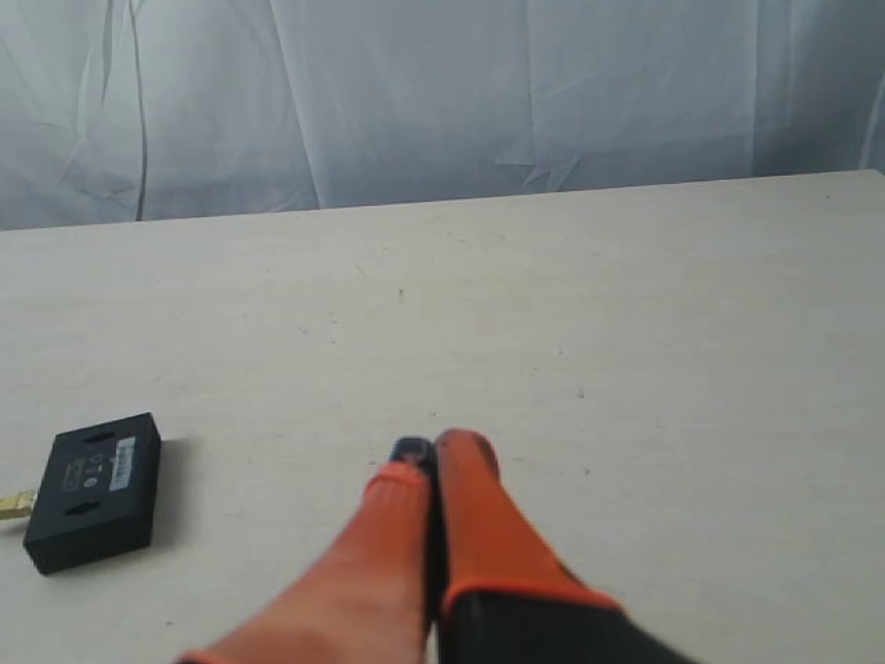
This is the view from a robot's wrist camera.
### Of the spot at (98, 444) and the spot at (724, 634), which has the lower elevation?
The spot at (724, 634)

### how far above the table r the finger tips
About 18.0cm

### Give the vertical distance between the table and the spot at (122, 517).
About 2.4cm

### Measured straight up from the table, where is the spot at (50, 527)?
About 2.5cm

